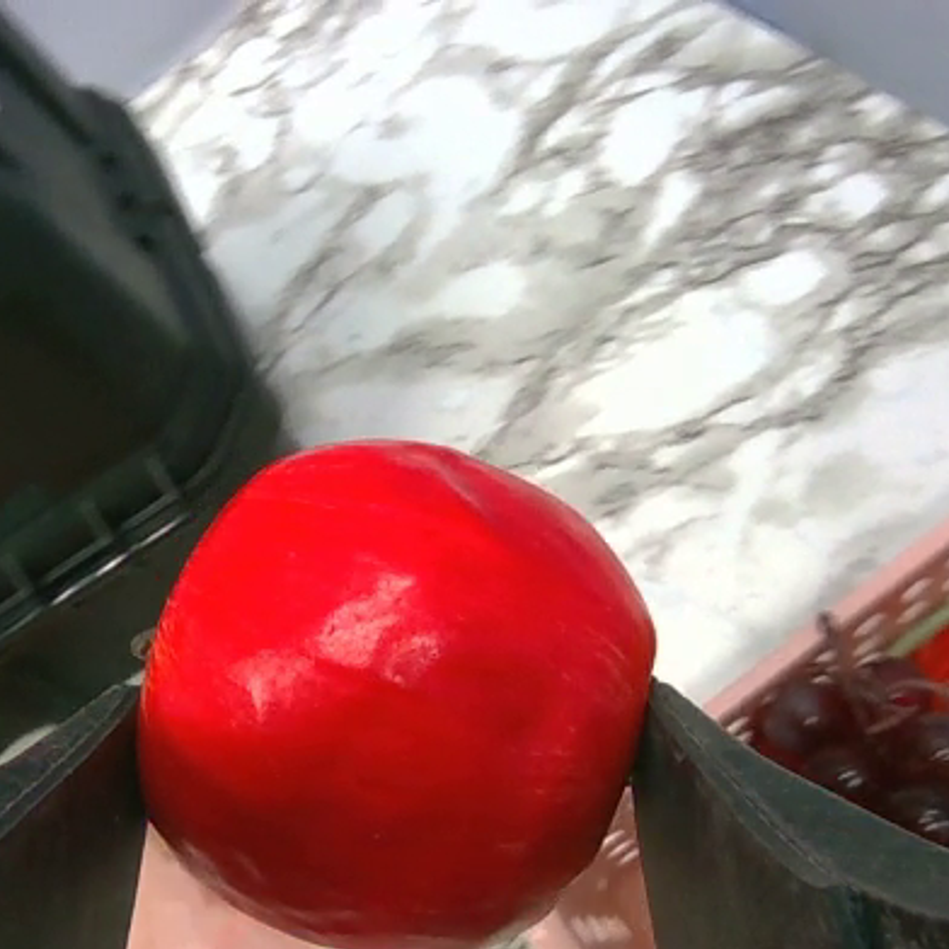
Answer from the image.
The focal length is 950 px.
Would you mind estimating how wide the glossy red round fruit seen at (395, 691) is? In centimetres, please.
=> 6.6 centimetres
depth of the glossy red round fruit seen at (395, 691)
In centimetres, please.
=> 11.1 centimetres
